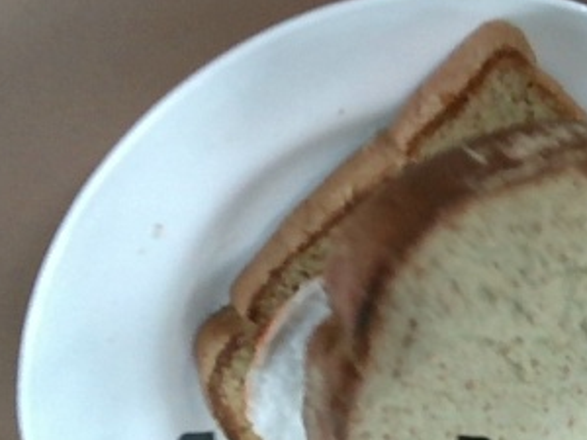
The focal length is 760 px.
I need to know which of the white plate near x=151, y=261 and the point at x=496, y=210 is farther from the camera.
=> the white plate near x=151, y=261
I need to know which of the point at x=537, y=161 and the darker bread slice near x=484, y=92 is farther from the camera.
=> the darker bread slice near x=484, y=92
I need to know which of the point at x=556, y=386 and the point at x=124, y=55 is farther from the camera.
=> the point at x=124, y=55
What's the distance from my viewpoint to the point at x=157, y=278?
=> 198 mm
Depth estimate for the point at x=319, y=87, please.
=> 184 mm
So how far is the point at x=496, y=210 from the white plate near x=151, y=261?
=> 88 mm
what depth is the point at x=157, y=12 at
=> 200 mm
